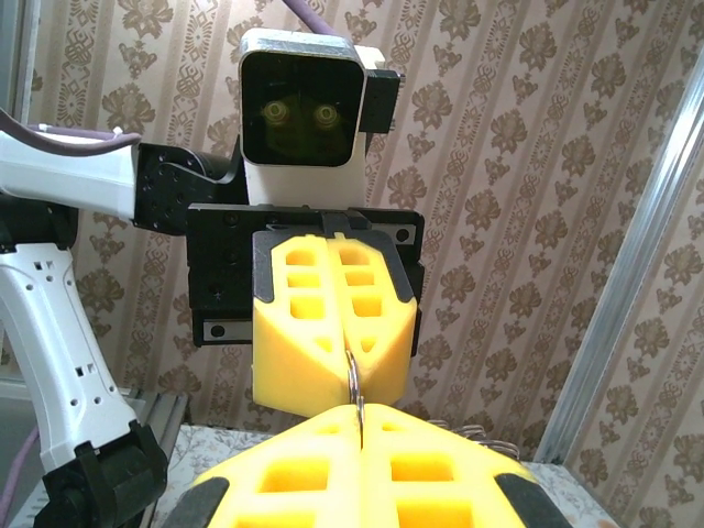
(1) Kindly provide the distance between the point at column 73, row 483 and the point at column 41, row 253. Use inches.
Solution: 7.7 inches
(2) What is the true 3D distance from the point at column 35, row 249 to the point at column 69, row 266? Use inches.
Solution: 1.3 inches
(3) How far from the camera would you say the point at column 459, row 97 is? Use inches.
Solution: 26.6 inches
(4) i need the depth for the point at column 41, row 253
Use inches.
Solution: 14.7 inches
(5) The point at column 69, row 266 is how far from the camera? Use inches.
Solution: 15.6 inches
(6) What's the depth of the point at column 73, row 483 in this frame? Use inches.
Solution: 13.4 inches
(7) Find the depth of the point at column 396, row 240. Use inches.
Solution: 7.8 inches
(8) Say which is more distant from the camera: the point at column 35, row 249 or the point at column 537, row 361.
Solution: the point at column 537, row 361
